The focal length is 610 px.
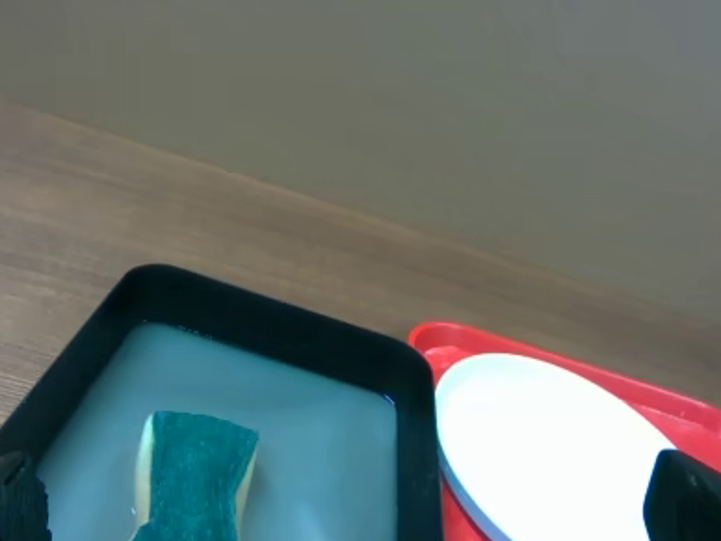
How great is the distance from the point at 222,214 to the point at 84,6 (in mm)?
226

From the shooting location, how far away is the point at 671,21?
0.534 metres

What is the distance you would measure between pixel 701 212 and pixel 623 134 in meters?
0.126

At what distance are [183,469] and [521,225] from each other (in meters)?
0.468

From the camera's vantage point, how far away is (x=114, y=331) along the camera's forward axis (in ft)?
1.085

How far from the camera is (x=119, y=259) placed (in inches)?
16.41

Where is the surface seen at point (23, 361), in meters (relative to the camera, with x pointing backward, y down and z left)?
(-0.311, 0.048, 0.177)

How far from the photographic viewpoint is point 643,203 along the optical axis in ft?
2.028

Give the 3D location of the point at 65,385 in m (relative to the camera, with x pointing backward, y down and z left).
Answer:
(-0.279, 0.054, 0.138)

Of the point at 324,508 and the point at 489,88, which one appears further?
the point at 489,88

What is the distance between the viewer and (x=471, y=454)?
0.363 meters

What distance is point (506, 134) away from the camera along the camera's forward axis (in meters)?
0.585

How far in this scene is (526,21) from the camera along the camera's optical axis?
1.754 feet

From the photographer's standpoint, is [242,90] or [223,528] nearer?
[223,528]

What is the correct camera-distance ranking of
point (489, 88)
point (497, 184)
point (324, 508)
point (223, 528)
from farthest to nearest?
point (497, 184)
point (489, 88)
point (324, 508)
point (223, 528)

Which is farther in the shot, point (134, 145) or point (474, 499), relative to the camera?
point (134, 145)

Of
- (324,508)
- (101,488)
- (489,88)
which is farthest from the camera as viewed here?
(489,88)

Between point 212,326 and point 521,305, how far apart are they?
313 millimetres

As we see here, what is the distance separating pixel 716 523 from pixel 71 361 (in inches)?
10.78

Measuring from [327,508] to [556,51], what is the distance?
446 mm

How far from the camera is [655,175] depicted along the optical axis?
603mm

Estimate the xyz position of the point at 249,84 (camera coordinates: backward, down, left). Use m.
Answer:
(-0.563, -0.174, 0.104)

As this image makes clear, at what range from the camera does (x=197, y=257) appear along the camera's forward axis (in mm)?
452
